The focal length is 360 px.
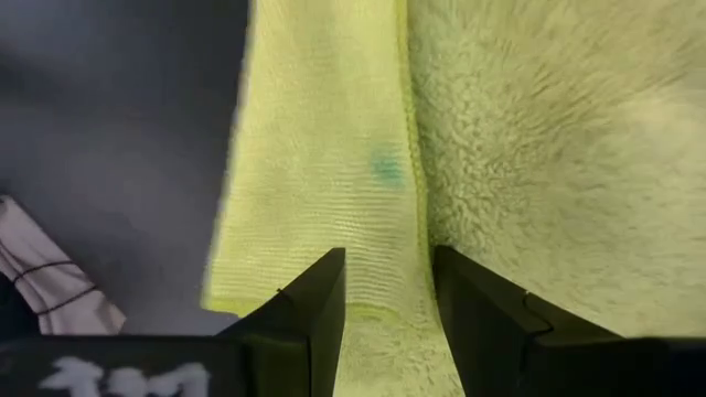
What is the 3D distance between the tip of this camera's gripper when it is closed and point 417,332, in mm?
28

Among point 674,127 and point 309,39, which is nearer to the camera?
point 674,127

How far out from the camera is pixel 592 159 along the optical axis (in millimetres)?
85

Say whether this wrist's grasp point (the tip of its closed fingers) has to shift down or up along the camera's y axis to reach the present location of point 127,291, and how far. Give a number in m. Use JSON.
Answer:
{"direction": "down", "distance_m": 0.027}

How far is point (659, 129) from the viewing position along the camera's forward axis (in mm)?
79

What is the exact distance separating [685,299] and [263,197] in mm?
121

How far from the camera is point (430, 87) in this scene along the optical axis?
0.10 m

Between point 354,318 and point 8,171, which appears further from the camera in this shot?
point 8,171

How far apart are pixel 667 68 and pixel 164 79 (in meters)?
0.15

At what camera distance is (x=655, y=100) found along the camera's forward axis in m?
0.08

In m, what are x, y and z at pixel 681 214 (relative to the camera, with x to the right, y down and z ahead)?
(0.076, 0.003, 0.082)

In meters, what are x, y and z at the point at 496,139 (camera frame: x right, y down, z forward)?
(0.037, -0.016, 0.093)

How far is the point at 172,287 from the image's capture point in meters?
0.16

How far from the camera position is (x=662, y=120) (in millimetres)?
79

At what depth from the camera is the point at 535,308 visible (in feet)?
0.22

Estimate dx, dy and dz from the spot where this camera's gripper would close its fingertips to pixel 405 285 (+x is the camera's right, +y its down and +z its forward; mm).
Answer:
(6, 9, 4)

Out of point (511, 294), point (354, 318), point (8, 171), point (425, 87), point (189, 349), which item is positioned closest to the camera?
point (189, 349)

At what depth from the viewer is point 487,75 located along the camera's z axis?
0.09m

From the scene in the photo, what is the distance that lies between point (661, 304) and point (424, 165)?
2.65 inches

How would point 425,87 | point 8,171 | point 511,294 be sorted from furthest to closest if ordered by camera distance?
point 8,171 → point 425,87 → point 511,294

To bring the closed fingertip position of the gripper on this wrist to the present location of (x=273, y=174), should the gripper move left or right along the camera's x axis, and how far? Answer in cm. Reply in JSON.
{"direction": "left", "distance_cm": 3.8}

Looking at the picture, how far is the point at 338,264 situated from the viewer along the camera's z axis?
0.298 feet

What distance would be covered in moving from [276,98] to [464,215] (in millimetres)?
69

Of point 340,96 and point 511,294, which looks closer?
point 511,294

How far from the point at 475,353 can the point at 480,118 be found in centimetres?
5.7

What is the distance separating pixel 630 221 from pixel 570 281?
0.02m

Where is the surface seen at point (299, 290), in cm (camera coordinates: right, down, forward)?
(-1.1, 1.9, 7.5)
